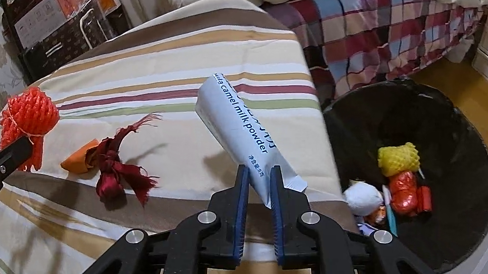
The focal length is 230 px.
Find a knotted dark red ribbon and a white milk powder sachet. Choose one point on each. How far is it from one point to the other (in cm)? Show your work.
Knotted dark red ribbon: pixel (117, 165), depth ~ 16.2 cm
White milk powder sachet: pixel (239, 129), depth ~ 13.2 cm
Gap across the image ~ 10.9 cm
Depth gap = 16.2 - 13.2 = 3.0 cm
Straight-line distance = sqrt(gap across the image**2 + depth gap**2) = sqrt(10.9**2 + 3.0**2) = 11.3 cm
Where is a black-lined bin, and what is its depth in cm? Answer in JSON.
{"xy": [449, 114], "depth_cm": 26.7}
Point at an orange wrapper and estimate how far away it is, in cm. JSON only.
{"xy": [82, 158], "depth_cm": 17.0}
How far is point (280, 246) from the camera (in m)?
0.067
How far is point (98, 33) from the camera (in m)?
1.069
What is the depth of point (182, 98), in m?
0.236
